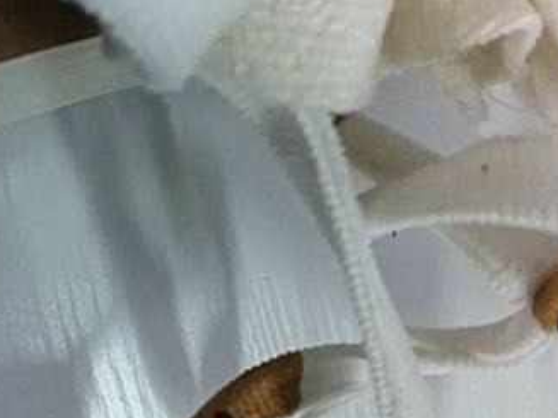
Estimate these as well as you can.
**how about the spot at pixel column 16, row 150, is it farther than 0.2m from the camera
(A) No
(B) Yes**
(A)

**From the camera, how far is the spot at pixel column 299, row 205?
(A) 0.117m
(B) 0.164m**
(B)

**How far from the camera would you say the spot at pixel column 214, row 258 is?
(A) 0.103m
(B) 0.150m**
(B)

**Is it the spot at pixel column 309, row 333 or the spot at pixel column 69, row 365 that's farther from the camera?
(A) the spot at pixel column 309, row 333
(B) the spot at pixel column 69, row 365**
(A)

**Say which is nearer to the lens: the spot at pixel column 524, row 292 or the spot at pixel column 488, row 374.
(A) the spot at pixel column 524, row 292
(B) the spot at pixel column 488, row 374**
(A)

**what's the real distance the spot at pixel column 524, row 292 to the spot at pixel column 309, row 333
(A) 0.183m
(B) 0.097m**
(B)

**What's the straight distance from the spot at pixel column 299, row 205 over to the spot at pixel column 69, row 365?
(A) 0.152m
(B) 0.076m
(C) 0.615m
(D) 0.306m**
(B)

